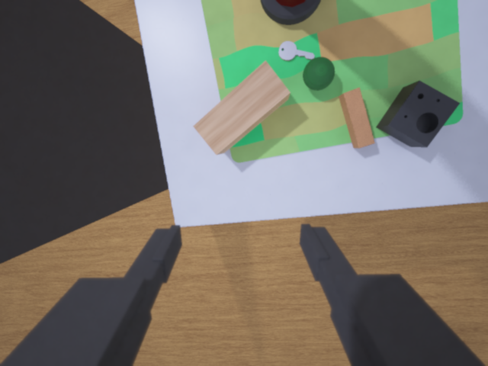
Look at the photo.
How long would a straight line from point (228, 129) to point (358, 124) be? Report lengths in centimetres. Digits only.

18.2

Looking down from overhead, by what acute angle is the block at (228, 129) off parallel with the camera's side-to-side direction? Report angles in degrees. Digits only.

39

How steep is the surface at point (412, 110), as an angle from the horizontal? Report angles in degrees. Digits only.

0

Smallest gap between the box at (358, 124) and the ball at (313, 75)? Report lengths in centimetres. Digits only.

2.2

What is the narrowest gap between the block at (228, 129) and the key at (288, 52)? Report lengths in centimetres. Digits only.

2.7

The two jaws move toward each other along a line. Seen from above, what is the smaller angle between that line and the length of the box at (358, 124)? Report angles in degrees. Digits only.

71

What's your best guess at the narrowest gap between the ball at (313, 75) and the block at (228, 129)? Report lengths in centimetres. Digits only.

2.8

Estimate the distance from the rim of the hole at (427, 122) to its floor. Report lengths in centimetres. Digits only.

1.6

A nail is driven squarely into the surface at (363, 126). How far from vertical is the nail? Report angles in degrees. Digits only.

0

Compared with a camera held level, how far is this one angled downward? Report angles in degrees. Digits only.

78

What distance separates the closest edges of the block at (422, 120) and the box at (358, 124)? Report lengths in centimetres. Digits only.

1.6

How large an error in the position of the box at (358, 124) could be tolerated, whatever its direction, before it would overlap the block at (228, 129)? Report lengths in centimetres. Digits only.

7.3

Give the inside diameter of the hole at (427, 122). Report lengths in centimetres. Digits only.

2.6

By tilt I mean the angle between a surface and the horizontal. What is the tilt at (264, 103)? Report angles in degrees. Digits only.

0

